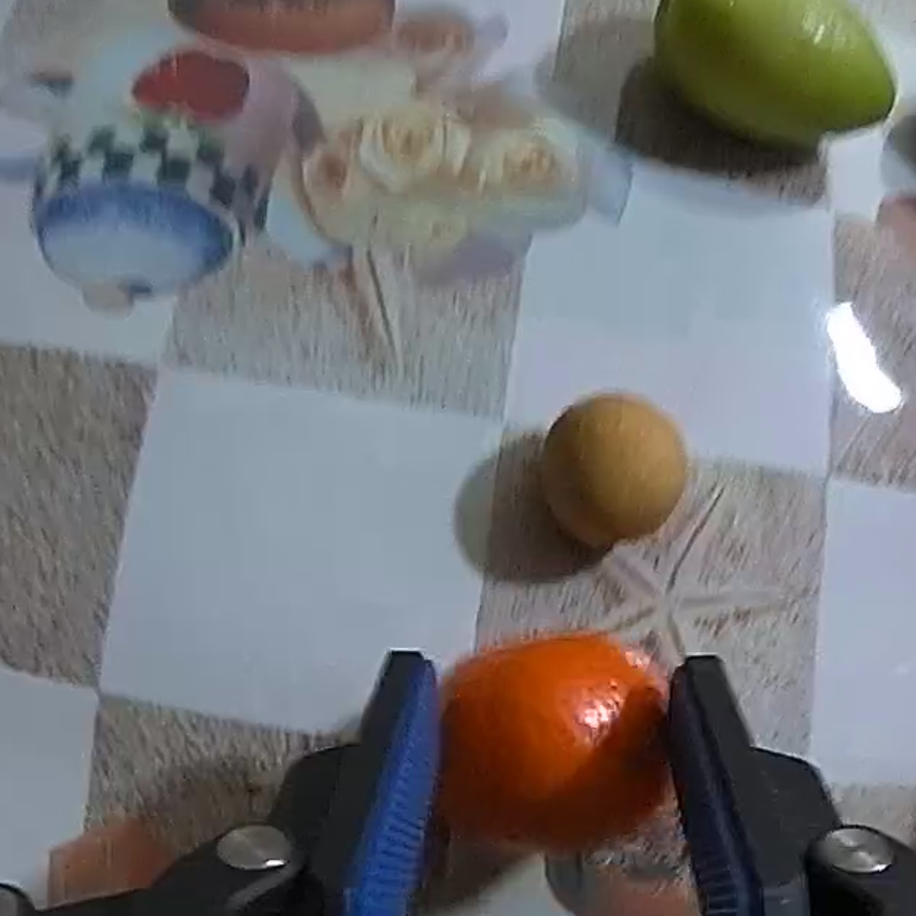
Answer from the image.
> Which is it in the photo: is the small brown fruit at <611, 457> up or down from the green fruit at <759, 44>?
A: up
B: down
B
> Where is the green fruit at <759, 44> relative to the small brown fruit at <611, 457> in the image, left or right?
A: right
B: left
A
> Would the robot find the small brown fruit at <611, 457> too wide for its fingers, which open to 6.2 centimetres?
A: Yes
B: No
B
